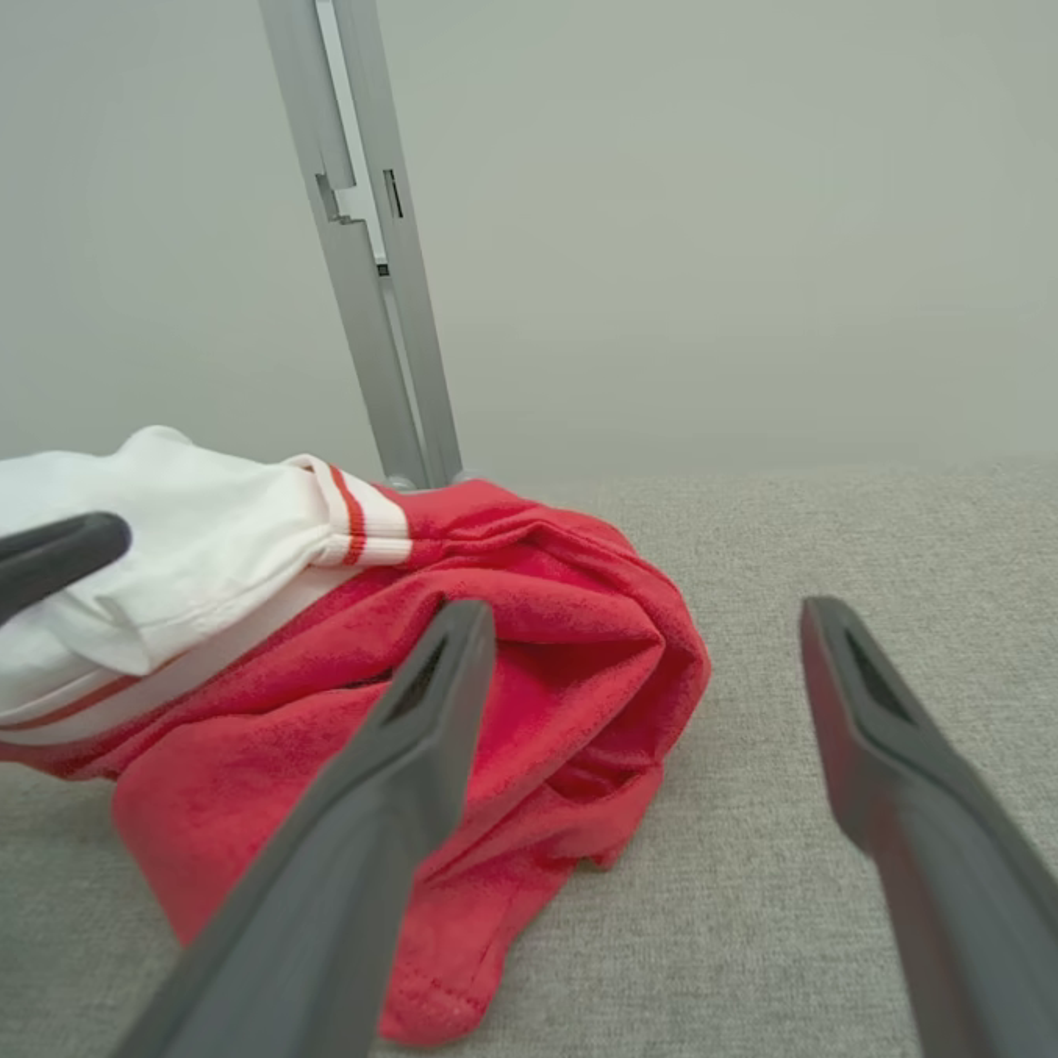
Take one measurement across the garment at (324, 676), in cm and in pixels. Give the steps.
Real size ~ 12.6 cm
Edges: (161, 903), (464, 483)
Size in the image = sqrt((464 - 161)**2 + (903 - 483)**2) = 518 px
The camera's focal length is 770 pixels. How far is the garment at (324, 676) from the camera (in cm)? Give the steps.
Distance from the camera = focal length * real size / size in the image = 770 * 12.6 / 518 = 18.7 cm
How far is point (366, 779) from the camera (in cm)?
7.7
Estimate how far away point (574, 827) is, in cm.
19.0
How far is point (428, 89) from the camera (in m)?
0.580
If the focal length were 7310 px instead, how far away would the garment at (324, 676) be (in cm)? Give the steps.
Distance from the camera = focal length * real size / size in the image = 7310 * 12.6 / 518 = 177.8 cm
